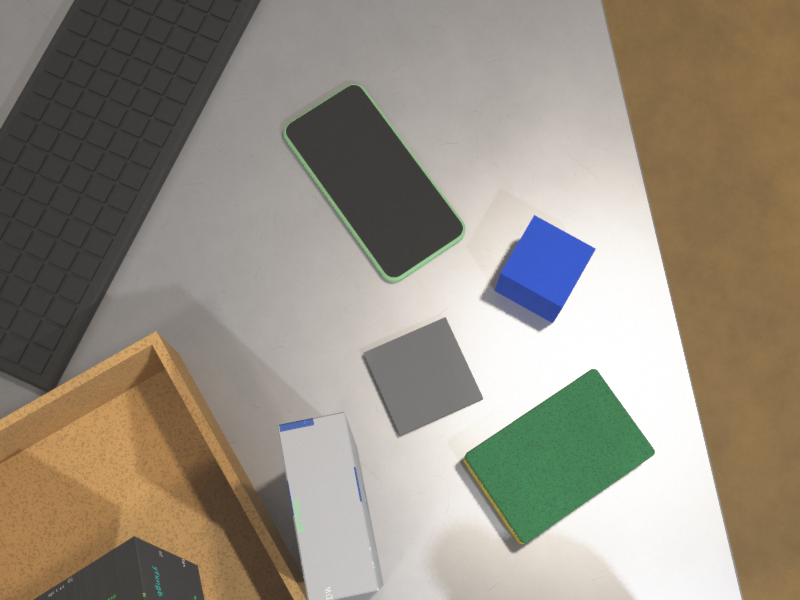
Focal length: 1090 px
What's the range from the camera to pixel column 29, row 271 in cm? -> About 79.4 cm.
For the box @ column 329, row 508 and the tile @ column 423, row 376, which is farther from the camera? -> The tile.
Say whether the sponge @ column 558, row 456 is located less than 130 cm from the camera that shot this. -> Yep.
